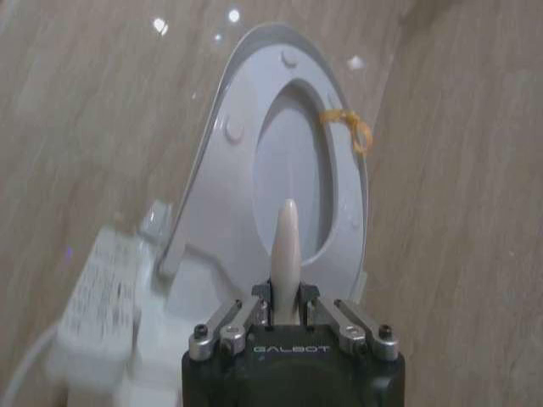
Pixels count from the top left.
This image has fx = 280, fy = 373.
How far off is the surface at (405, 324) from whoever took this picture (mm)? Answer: 754
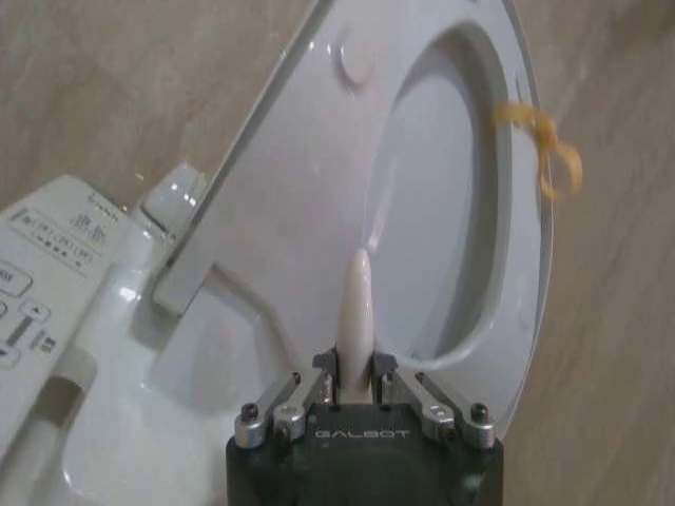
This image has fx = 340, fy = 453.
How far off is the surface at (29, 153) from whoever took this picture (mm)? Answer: 438
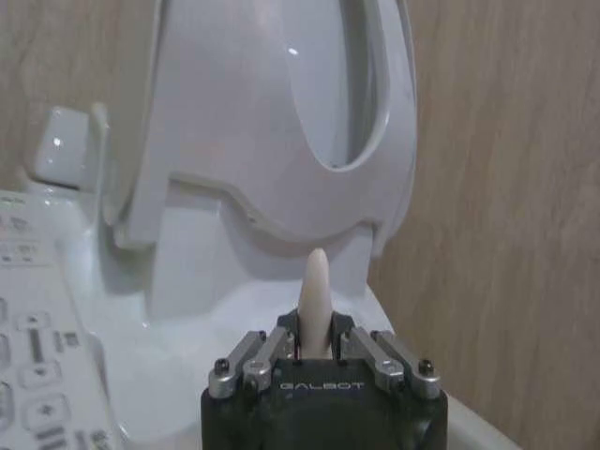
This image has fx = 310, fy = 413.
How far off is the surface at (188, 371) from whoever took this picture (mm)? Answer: 232
